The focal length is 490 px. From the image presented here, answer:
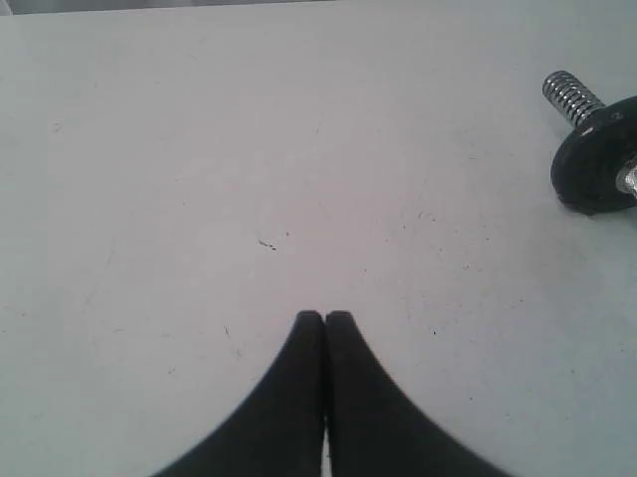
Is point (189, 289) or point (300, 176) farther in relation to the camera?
point (300, 176)

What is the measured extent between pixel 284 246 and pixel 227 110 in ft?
0.636

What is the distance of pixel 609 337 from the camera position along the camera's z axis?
0.872 ft

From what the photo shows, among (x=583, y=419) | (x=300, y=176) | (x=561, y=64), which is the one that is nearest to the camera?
(x=583, y=419)

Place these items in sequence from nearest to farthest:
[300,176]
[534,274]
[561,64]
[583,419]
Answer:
[583,419]
[534,274]
[300,176]
[561,64]

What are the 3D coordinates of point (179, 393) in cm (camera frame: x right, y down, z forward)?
(-7.0, 9.0, 25.1)

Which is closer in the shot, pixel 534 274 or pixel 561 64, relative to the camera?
pixel 534 274

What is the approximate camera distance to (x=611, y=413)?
235 millimetres

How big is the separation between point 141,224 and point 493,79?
35.6 centimetres

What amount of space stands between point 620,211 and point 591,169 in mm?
61

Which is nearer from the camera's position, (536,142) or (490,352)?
(490,352)

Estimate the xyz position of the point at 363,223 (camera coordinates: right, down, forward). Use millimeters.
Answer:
(33, 5, 342)

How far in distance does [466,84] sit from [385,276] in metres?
0.263

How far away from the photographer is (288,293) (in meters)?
0.296

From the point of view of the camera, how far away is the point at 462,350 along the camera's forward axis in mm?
263

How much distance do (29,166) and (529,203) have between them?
0.392m

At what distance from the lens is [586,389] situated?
9.63 inches

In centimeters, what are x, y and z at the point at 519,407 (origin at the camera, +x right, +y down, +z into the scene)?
(9.8, 9.3, 23.9)

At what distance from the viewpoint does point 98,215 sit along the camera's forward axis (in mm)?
359

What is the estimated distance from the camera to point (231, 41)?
58.1 centimetres

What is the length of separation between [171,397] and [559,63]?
1.561 ft

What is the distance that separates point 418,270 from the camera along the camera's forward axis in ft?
1.004

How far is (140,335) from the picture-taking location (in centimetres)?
27.9
